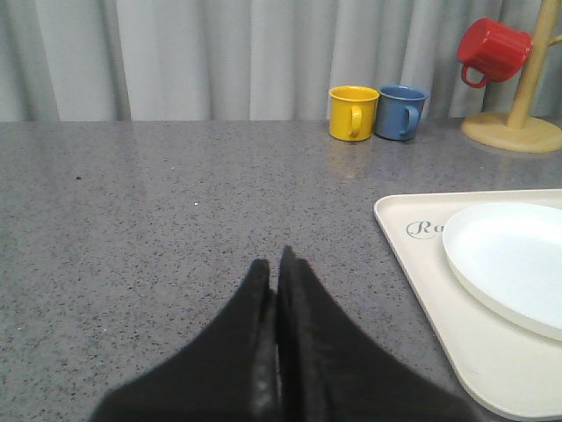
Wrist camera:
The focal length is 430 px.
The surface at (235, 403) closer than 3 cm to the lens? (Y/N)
N

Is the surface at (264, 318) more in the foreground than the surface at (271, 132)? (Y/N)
Y

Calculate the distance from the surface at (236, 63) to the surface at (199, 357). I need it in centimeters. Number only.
68.1

